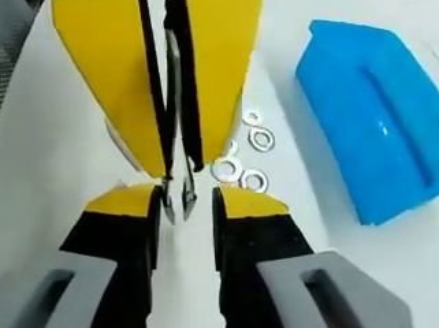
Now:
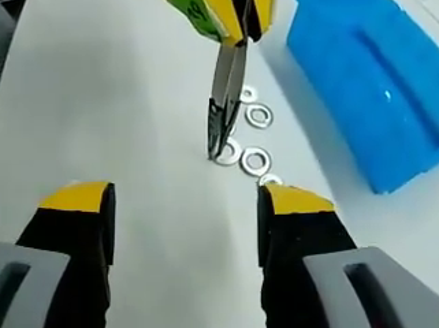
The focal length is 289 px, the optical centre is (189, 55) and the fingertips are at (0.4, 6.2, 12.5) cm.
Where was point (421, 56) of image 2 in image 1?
[422, 98]
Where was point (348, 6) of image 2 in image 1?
[357, 42]
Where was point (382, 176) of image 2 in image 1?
[371, 209]
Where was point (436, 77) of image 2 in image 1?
[434, 120]
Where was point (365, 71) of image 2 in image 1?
[366, 108]
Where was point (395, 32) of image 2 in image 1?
[400, 72]
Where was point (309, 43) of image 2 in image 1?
[316, 75]
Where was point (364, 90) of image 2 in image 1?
[363, 126]
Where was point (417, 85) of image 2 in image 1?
[415, 126]
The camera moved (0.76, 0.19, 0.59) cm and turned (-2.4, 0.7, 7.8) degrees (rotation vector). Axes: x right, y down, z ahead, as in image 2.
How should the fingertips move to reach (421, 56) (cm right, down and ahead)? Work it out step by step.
Match in image 1: (422, 98)
Lens distortion: too large to triangulate
Depth ≈ 20.0 cm
Right of the camera ≈ 21.1 cm
Down from the camera ≈ 0.1 cm
From the fingertips = (right, down, depth) − fingertips = (21.1, 0.1, 20.0) − (0.4, 6.2, 12.5) = (20.7, -6.1, 7.5) cm
If I closed now, would that point be between the fingertips? no
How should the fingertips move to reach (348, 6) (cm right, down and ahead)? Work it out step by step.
Match in image 1: (357, 42)
Lens distortion: too large to triangulate
Depth ≈ 24.3 cm
Right of the camera ≈ 15.1 cm
Down from the camera ≈ -4.7 cm
From the fingertips = (right, down, depth) − fingertips = (15.1, -4.7, 24.3) − (0.4, 6.2, 12.5) = (14.7, -10.9, 11.8) cm
If I closed now, would that point be between the fingertips? no
